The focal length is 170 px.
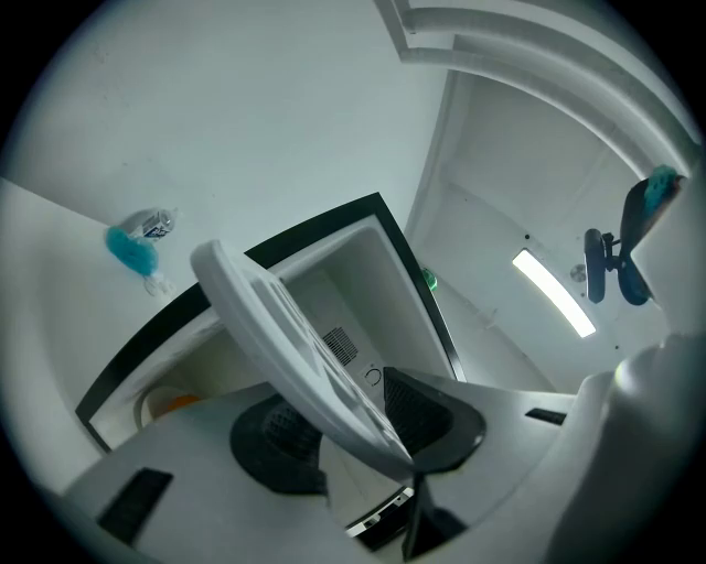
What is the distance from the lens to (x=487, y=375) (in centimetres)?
192.3

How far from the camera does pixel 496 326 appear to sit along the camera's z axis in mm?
2187

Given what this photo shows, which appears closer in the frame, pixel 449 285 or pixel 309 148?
pixel 309 148

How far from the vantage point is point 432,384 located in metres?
0.067

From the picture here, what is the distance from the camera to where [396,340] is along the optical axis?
0.282 meters

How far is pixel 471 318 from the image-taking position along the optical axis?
2.359m

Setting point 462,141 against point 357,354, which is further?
point 462,141

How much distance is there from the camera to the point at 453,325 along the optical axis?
2.349 meters

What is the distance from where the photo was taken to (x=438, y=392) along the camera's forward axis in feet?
0.200

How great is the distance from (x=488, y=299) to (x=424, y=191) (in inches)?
72.63

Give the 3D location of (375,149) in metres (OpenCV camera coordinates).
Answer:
(0.113, -0.744, 0.783)

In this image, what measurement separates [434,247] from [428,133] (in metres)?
1.823

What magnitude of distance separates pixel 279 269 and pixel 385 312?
176mm

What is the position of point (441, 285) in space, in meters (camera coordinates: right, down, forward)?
(1.488, 0.060, 2.688)

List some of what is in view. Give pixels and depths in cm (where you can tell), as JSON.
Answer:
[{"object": "tilted shelf", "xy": [293, 353]}, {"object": "open fridge", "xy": [365, 274], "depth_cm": 23.4}]

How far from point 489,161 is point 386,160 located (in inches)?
54.08

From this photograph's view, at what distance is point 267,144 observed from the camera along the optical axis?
1.468 feet

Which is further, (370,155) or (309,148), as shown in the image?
(370,155)
